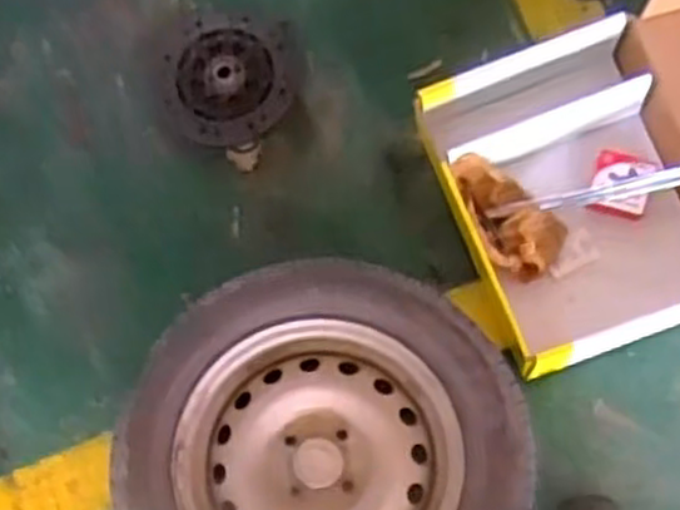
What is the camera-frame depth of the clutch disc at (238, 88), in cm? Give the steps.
Edges: (155, 82), (301, 82)
Physical size across the view ≈ 23.2 cm
Apparent size = 301 − 155 = 146 px
Focal length ≈ 950 px
Distance from the camera = focal length × physical size ÷ apparent size = 950 × 23.2 ÷ 146 = 151.0 cm
